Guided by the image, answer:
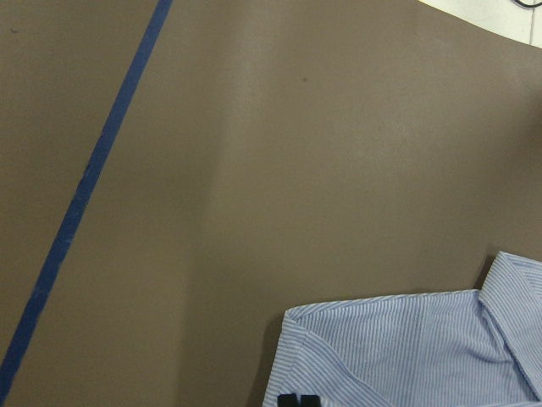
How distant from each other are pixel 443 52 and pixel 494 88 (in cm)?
5.6

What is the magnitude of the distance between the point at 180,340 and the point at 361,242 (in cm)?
14.2

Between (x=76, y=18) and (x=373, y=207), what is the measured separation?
258 mm

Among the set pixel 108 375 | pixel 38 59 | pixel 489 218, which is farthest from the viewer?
pixel 489 218

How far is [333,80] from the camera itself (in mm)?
315

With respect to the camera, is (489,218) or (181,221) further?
(489,218)

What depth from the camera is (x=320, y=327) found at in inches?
10.56

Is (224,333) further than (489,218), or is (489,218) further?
(489,218)

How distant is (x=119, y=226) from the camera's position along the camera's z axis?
258mm

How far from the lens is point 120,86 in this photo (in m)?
0.279

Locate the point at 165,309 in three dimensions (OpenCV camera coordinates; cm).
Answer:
(-6.8, 6.6, 25.2)

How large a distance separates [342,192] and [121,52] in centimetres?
19.1

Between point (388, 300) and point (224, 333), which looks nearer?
point (224, 333)

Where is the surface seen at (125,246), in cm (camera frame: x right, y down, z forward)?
(-9.5, 2.6, 25.6)

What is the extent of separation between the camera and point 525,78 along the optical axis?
35.7 cm

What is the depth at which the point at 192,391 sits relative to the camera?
0.245m

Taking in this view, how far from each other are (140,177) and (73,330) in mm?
104

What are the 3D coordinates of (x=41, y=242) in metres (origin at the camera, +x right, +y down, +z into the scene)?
(-0.144, 0.023, 0.246)

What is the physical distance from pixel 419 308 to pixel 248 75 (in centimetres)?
21.4

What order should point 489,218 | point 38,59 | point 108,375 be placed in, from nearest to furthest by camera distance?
point 108,375, point 38,59, point 489,218

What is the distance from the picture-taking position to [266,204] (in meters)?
0.281

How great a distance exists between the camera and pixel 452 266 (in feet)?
0.987

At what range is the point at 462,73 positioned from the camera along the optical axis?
0.344 m
